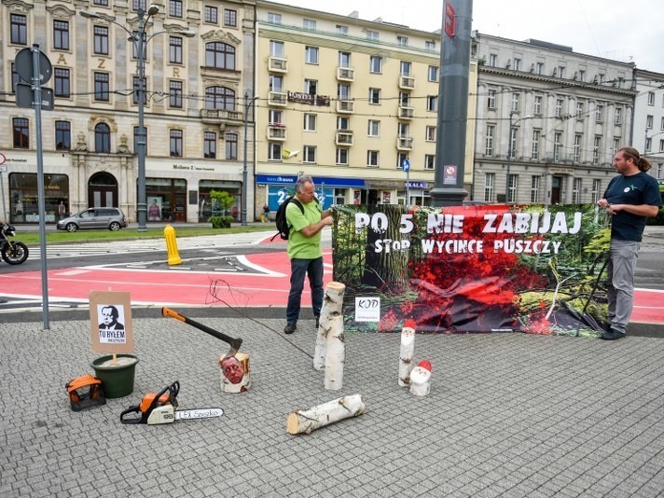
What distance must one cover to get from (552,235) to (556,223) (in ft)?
0.53

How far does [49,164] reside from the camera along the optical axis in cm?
3791

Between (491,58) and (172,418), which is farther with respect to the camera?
(491,58)

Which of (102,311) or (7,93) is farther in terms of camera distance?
(7,93)

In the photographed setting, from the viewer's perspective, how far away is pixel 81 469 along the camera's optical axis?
3.21m

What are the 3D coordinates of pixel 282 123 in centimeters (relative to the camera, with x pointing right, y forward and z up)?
(-436, 4603, 1095)

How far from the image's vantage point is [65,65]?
38079 mm

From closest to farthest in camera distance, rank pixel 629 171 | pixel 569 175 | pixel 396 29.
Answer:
pixel 629 171
pixel 396 29
pixel 569 175

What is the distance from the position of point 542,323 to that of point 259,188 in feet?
132

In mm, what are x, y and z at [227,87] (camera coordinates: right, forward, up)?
(-8537, 42832, 13160)

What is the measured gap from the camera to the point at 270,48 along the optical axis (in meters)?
44.7

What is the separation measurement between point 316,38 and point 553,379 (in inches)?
1823

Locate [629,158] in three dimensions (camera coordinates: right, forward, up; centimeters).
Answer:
(347, 617, 106)

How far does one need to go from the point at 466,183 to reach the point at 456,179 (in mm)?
49499

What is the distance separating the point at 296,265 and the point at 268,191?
39898mm

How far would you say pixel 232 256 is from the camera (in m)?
15.4

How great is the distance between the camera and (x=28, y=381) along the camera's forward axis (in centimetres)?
464

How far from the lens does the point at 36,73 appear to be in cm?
622

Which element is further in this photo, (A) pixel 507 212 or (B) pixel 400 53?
(B) pixel 400 53

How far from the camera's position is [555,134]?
204 feet

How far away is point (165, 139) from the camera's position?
135 ft

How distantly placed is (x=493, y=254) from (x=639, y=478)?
146 inches

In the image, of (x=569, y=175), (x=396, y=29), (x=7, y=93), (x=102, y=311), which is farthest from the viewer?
(x=569, y=175)
